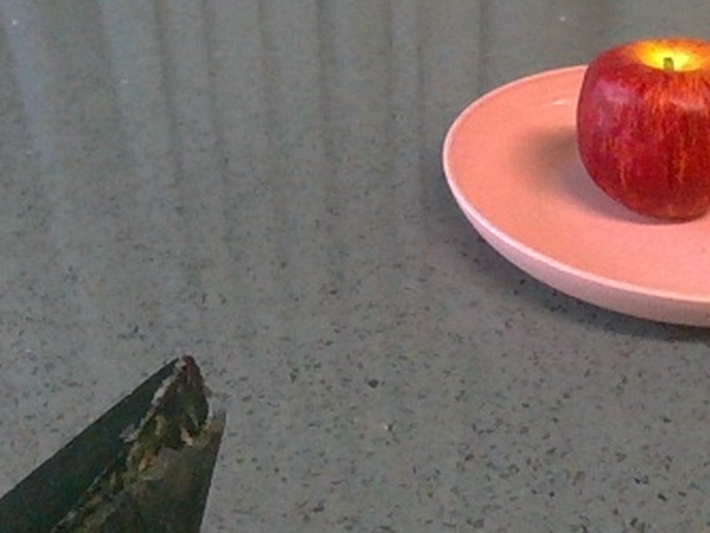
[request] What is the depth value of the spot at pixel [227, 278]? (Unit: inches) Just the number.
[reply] 12.9
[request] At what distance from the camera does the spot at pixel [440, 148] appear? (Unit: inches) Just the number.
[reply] 16.0
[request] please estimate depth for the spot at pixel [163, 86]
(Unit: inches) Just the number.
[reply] 19.1
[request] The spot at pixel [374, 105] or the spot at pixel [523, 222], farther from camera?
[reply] spot at pixel [374, 105]
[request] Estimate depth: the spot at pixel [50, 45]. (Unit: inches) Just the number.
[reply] 21.7
